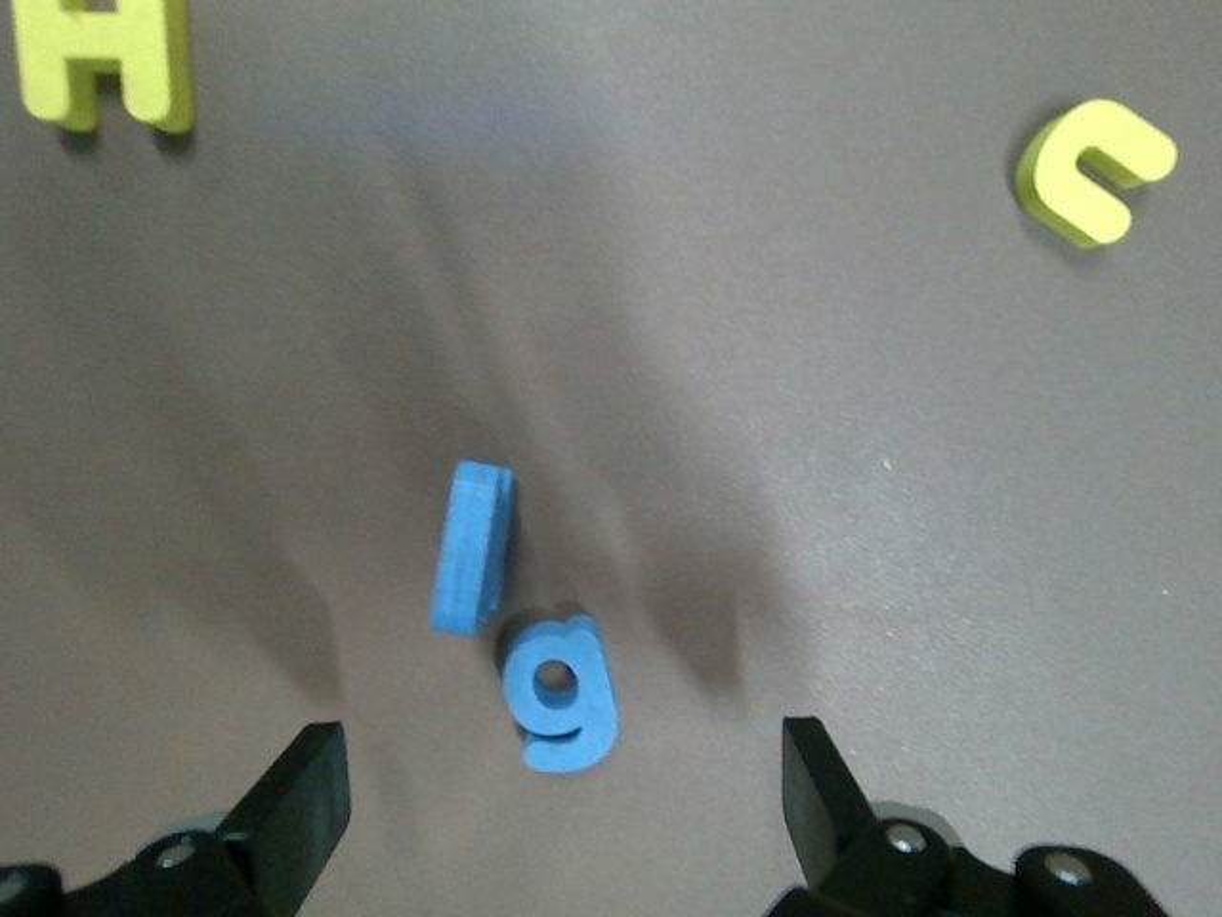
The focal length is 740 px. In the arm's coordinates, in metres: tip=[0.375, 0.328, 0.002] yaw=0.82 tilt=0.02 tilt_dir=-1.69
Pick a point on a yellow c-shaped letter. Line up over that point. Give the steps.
Yellow c-shaped letter: pixel (1100, 134)
Where the gripper would land: (566, 730)
Offset right in the picture ≈ 0.110 m
Offset up in the picture ≈ 0.124 m
Picture right, in the arm's axes = (cos(yaw), sin(yaw)) = (cos(0.82), sin(0.82)) = (0.682, 0.731)
Picture up, in the arm's axes = (-sin(yaw), cos(yaw)) = (-0.731, 0.682)
Move = offset right * picture right + offset up * picture up = 0.110 * (0.682, 0.731) + 0.124 * (-0.731, 0.682) = (-0.016, 0.165) m
Target = tip + move = (0.375, 0.328) + (-0.016, 0.165) = (0.359, 0.493) m
Length of the move = sqrt((-0.016)^2 + 0.165^2) = 0.166 m
Lined up already (within 0.02 m)? 0.166 >= 0.02, so no
